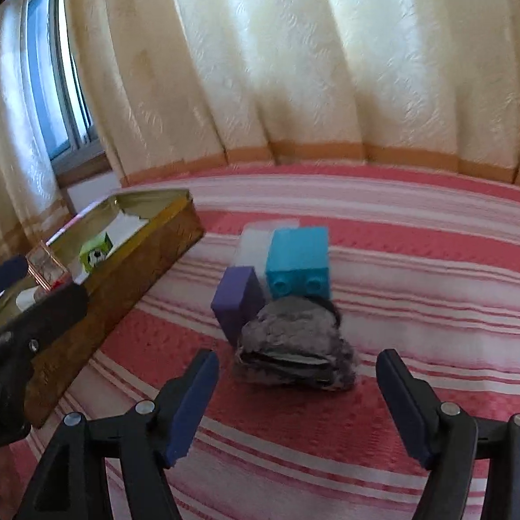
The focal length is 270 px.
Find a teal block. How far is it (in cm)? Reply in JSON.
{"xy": [298, 257], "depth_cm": 13.5}
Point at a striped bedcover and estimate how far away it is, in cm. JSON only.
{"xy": [510, 297], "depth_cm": 16.9}
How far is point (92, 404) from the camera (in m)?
0.142
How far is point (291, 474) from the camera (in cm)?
11.0
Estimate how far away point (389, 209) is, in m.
0.285
